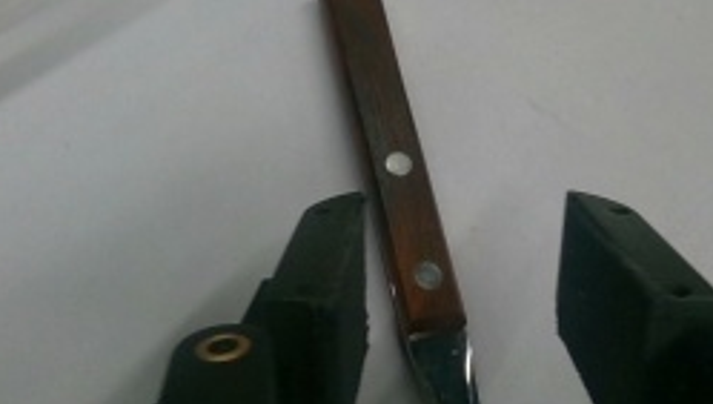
[request] What distance is the point at (107, 373) from the camera at? I need it in centimeters. A rough figure will do. Leave out the unit.
[reply] 12
[request] Give an estimate of the distance between the point at (21, 173) and the point at (488, 233). I need it in centimeters. A rough figure will do. Leave out the unit.
[reply] 10
[request] From this vantage point, how far off is the point at (136, 116)? I need it in centimeters. A rough figure will do. Leave out the unit.
[reply] 15
[request] depth of the point at (488, 233) relative to the point at (428, 373), how much more
I need it in centimeters. A rough figure will do. Leave out the unit.
[reply] 2
[request] Tell me the distance from the viewpoint to the point at (21, 173). I need it in centimeters. A rough figure will do. Leave out the unit.
[reply] 14
[request] Is the point at (402, 368) less than 5 centimeters out from the lens? (Y/N)
[reply] N
[request] Give the depth of the point at (642, 113) relative to the camera. I need it in centimeters. A rough figure will do. Leave out the unit.
[reply] 16
[request] Kindly provide the distance between the point at (136, 116) and the point at (642, 113). I need it in centimeters. A rough figure will do. Leave out the unit.
[reply] 13
